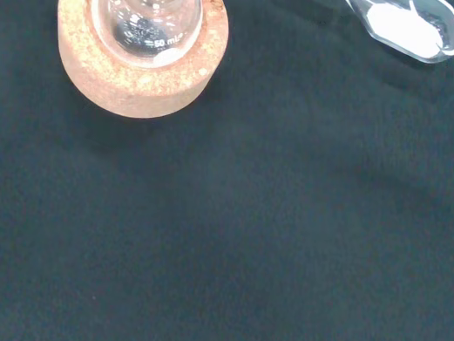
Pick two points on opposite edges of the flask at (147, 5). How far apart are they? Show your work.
True size ≈ 4.8 cm
Opposite edges: (92, 5), (201, 5)
Size in the image = 201 − 92 = 109 px
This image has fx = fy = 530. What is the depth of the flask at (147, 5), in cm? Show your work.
Distance from the camera = focal length × true size ÷ size in the image = 530 × 4.8 ÷ 109 = 23.3 cm
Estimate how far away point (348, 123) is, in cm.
28.9
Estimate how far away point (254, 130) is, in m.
0.274
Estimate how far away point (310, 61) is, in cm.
29.5
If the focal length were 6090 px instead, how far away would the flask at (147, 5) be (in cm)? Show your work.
Distance from the camera = focal length × true size ÷ size in the image = 6090 × 4.8 ÷ 109 = 268.2 cm
